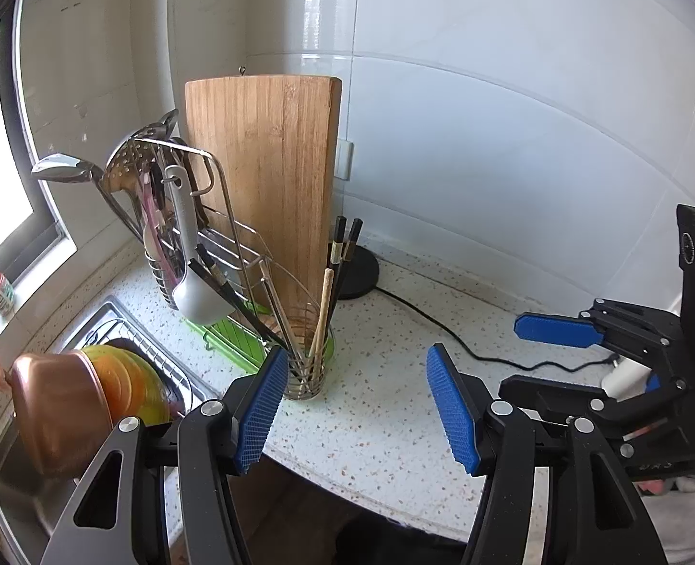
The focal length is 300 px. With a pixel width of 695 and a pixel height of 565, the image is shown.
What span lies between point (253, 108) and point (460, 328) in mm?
515

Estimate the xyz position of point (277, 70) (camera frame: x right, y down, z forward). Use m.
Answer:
(-0.147, -0.439, 0.489)

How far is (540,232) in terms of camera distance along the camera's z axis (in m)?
0.460

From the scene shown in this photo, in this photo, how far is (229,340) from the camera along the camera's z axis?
46.3 cm

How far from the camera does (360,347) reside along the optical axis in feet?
1.696

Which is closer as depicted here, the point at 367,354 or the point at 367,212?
the point at 367,354

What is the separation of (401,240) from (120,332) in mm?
654

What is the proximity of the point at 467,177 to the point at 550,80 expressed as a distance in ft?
0.784

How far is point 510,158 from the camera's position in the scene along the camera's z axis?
0.409 meters

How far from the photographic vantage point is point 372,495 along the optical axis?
343mm

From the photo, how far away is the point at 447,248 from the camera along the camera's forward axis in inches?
23.38

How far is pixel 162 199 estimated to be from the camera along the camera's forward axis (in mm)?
247

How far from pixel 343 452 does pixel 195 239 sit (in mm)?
349

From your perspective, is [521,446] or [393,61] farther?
[393,61]

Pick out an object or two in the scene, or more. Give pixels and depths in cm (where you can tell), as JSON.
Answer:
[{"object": "wooden cutting board", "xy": [273, 176], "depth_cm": 30.1}, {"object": "wire rack", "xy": [201, 239]}, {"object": "round wire utensil cup", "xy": [306, 373]}]

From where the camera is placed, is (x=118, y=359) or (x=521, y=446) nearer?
(x=521, y=446)

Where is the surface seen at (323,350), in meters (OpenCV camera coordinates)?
(-0.027, 0.074, 0.320)

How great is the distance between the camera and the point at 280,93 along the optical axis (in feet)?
0.776
